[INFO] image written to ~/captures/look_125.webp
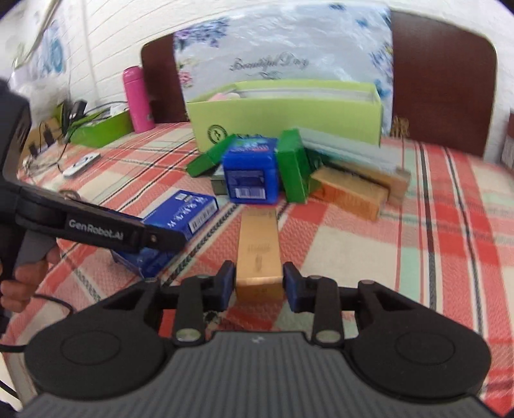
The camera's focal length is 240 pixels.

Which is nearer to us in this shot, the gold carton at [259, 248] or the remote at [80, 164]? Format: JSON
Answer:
{"answer": "gold carton"}
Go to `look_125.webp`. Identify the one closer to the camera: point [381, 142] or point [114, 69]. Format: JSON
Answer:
{"answer": "point [381, 142]"}
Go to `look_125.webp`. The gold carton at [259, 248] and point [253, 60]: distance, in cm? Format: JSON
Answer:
{"answer_cm": 42.6}
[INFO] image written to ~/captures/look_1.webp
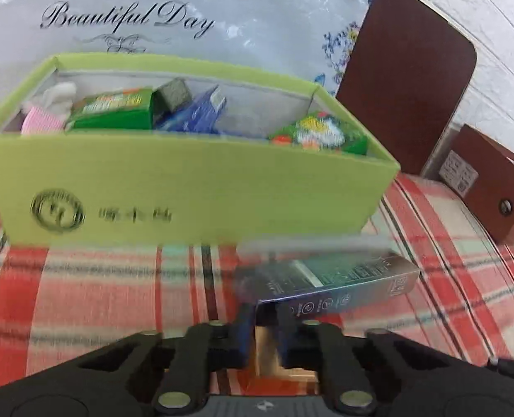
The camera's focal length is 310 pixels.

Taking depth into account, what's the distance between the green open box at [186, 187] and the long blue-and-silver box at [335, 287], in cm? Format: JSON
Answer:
{"answer_cm": 9.9}
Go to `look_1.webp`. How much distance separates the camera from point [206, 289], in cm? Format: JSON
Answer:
{"answer_cm": 19.1}
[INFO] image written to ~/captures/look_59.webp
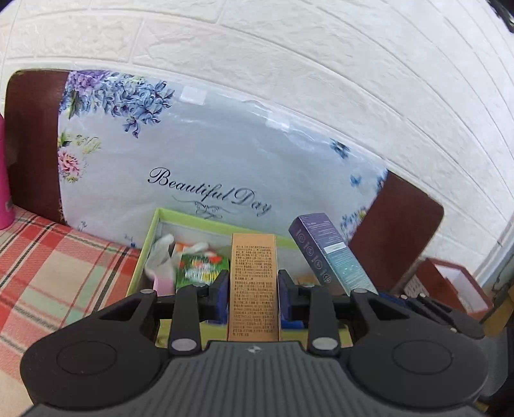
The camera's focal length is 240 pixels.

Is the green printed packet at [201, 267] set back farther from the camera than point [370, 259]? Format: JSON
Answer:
{"answer": false}
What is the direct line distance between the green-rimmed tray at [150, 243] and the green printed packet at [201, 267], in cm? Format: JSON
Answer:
{"answer_cm": 6.6}
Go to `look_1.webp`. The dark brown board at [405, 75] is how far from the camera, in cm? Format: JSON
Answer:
{"answer_cm": 33.5}
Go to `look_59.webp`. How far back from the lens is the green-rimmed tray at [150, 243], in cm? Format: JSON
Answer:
{"answer_cm": 26.1}
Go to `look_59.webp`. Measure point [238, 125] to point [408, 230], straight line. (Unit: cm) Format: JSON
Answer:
{"answer_cm": 35.9}
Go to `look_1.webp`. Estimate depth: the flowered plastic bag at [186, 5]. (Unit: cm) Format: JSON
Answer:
{"answer_cm": 23.8}
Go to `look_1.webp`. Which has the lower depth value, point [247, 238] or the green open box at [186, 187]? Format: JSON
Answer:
{"answer": "green open box at [186, 187]"}
